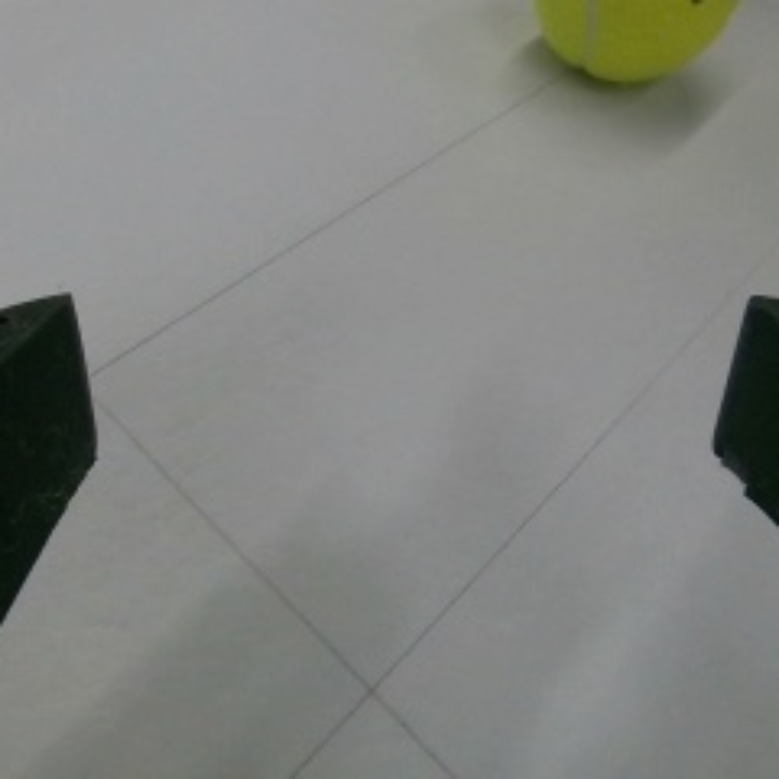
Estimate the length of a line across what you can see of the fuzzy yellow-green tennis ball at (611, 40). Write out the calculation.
Real size ≈ 5.0 cm
Edges: (546, 40), (712, 40)
Apparent size = 712 − 546 = 166 px
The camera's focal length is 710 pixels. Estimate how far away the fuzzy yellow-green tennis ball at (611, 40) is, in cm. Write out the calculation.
Depth = focal length × real size / apparent size = 710 × 5.0 / 166 = 21.4 cm
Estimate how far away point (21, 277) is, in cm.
17.8
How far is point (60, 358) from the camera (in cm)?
8.6
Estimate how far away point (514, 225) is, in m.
0.197
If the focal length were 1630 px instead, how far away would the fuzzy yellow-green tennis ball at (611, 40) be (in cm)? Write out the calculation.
Depth = focal length × real size / apparent size = 1630 × 5.0 / 166 = 49.1 cm
